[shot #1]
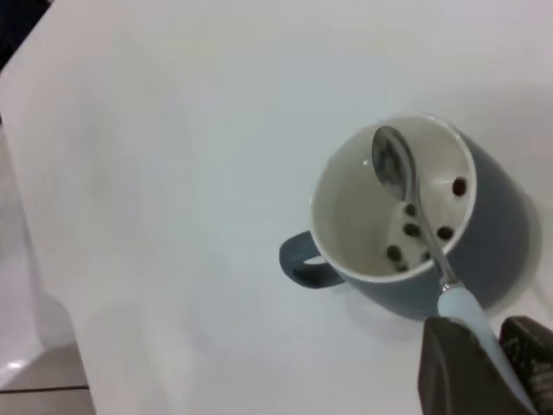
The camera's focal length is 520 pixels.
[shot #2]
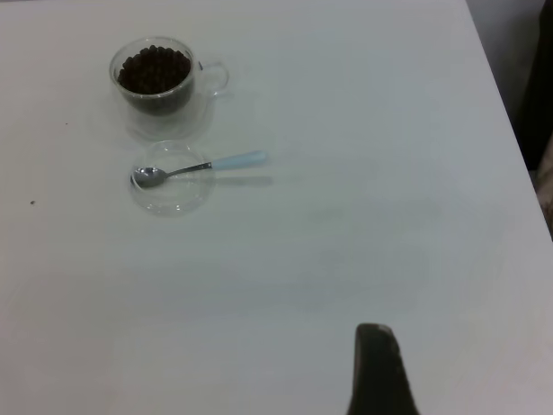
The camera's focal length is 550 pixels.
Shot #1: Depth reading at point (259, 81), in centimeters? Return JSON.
{"answer_cm": 42.4}
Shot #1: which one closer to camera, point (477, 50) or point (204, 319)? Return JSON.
{"answer": "point (477, 50)"}
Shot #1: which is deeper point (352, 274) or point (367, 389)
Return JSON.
{"answer": "point (367, 389)"}
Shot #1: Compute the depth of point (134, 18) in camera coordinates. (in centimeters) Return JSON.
{"answer_cm": 56.8}
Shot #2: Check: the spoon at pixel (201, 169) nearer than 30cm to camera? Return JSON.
{"answer": false}
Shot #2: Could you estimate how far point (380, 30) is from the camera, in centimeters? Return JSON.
{"answer_cm": 68.8}
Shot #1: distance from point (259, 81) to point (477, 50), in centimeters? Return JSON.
{"answer_cm": 17.0}
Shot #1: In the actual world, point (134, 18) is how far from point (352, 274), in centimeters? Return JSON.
{"answer_cm": 45.0}
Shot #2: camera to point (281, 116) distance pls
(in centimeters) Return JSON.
{"answer_cm": 61.6}
